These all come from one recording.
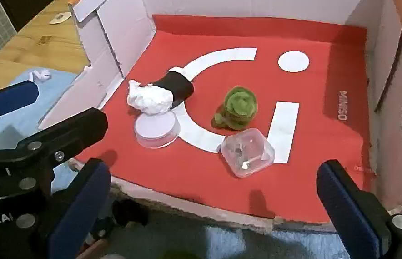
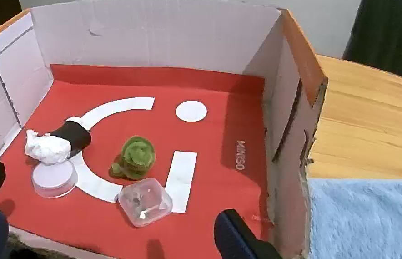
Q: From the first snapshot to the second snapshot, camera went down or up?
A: up
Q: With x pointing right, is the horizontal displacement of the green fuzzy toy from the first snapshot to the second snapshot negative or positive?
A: negative
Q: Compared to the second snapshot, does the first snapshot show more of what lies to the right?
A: no
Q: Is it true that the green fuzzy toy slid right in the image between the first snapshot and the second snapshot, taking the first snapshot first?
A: no
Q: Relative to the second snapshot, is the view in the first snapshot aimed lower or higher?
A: lower
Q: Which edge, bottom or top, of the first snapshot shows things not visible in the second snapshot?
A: bottom
